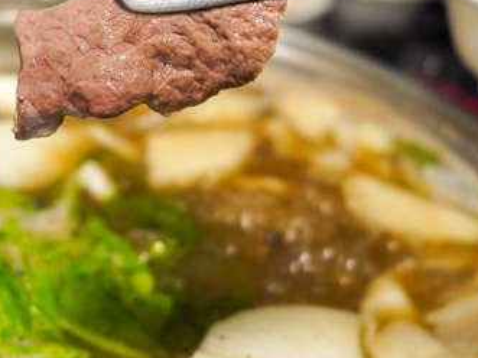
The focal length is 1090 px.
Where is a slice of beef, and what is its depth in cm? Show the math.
Pixel: (135, 54)
Endpoints: (19, 77), (279, 28)
Size in pixels = √((279 − 19)² + (77 − 28)²) = 265 px
Physical size ≈ 7.8 cm
Depth = focal length × physical size / size in pixels = 1090 × 7.8 / 265 = 32.1 cm
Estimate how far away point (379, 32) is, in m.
0.679
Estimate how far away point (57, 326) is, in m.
0.373
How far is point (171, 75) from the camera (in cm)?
32.1
